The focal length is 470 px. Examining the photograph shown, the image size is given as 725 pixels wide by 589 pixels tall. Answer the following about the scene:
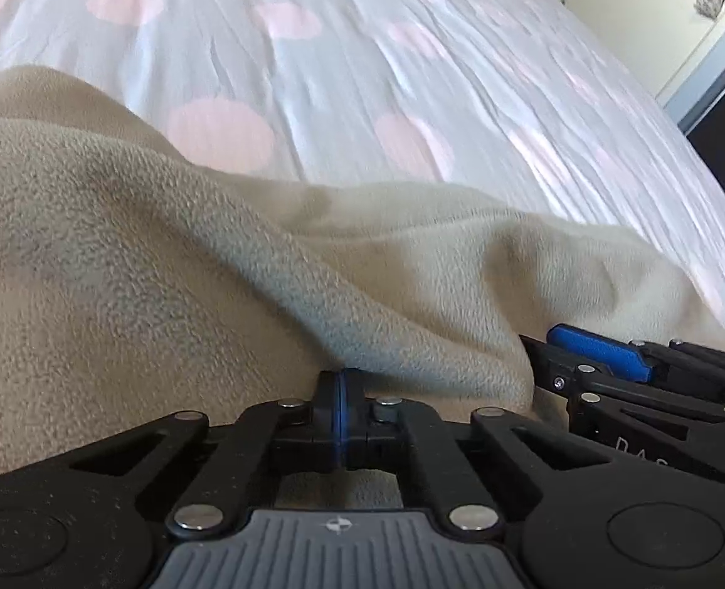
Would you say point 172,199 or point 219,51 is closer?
point 172,199

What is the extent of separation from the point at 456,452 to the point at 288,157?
247mm

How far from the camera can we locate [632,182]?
49.9 centimetres

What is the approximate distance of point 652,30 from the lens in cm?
152.7

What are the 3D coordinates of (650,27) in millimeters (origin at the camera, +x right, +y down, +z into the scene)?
(1296, -1150, 1536)

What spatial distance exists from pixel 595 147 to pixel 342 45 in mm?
328

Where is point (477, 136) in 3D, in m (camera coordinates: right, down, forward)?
(0.104, -0.140, 0.395)

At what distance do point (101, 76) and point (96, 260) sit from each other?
233 mm

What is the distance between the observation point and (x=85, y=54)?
0.881 feet

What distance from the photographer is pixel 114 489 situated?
6.3cm

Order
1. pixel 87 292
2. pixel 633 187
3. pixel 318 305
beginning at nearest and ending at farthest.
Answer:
pixel 87 292 < pixel 318 305 < pixel 633 187

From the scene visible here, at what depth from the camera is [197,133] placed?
0.272 m

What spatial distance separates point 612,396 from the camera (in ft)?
0.519

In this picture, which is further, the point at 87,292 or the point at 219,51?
the point at 219,51

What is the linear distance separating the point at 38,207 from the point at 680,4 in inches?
88.96

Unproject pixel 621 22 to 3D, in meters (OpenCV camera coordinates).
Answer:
(1.230, -1.238, 1.663)

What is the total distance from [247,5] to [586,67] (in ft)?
1.982

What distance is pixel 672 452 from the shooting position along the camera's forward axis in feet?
0.395

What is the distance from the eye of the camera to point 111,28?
293mm

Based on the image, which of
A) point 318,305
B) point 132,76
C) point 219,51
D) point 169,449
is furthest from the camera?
point 219,51

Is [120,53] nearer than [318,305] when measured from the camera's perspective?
No

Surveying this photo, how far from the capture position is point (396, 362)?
0.478ft

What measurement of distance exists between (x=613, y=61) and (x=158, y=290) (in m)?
1.083
